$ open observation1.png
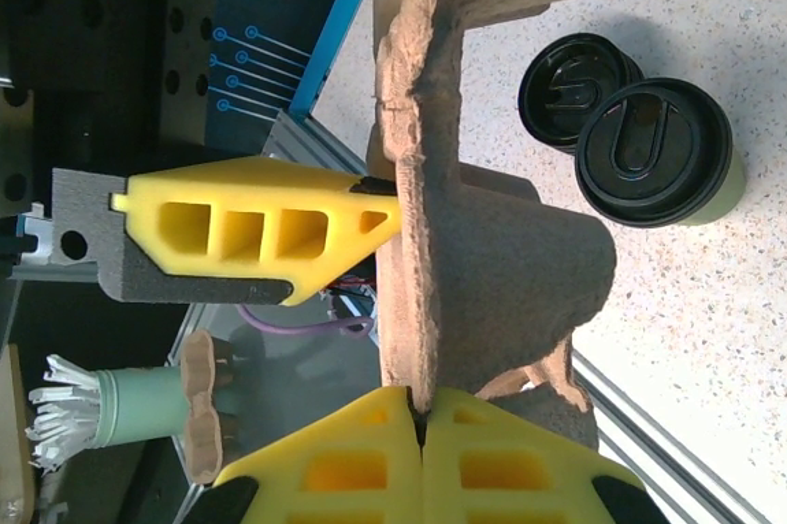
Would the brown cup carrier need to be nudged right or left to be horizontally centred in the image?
right
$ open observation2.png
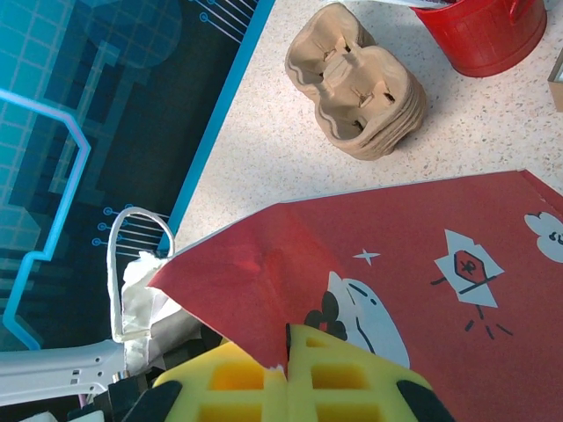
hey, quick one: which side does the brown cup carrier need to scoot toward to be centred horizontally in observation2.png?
left
